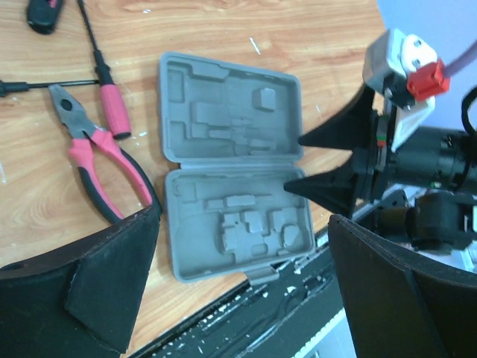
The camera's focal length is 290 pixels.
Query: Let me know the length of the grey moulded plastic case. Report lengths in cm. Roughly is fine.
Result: 26
